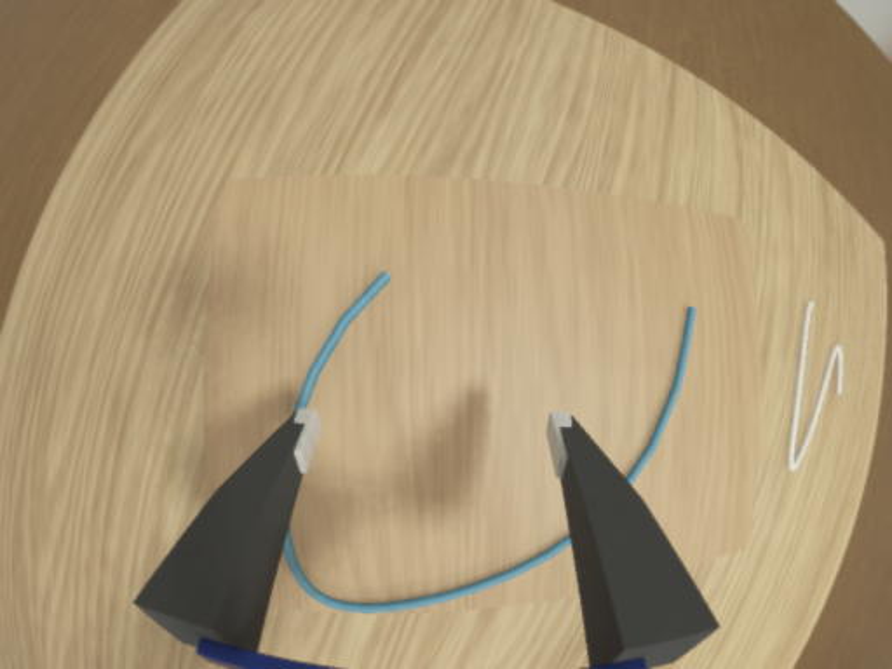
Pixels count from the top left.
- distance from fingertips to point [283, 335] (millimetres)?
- The gap is 116 mm.
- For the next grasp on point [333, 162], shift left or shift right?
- The answer is left.
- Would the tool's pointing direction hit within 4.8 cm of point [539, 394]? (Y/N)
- N.
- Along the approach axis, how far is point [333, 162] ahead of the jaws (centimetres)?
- Around 14.1 cm to go.
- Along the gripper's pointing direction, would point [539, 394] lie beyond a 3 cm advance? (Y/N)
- Y.
